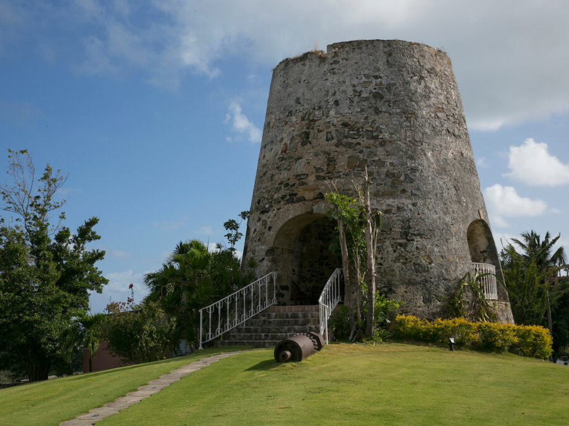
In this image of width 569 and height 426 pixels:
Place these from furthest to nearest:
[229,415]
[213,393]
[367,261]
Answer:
[367,261] > [213,393] > [229,415]

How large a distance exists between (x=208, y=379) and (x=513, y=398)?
398cm

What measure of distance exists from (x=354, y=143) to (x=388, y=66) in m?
2.40

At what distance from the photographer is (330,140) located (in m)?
13.6

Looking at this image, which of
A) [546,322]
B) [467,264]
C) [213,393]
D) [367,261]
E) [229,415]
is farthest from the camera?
[546,322]

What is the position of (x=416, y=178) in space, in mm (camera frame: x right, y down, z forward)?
(3182, -830, 13126)

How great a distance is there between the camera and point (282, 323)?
1134 centimetres

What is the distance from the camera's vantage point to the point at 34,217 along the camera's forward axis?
15.6 metres

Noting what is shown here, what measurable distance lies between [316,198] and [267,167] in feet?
6.84

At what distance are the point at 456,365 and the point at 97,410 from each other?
526 cm

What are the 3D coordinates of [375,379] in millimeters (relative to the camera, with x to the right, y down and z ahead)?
(1171, 2155, 7015)

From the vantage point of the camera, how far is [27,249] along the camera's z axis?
14047 millimetres

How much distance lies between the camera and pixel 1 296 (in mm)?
13005

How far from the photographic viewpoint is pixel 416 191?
13.0 m

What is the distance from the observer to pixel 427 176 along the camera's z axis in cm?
1327

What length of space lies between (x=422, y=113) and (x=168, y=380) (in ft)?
30.9

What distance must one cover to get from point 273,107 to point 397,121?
3.61 metres

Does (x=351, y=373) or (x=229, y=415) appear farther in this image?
(x=351, y=373)

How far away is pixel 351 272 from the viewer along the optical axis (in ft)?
40.6

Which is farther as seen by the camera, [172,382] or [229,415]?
[172,382]

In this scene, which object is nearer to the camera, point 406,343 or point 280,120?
point 406,343

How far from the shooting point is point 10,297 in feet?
43.1

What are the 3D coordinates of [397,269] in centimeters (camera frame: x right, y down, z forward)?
(257, 128, 1233)
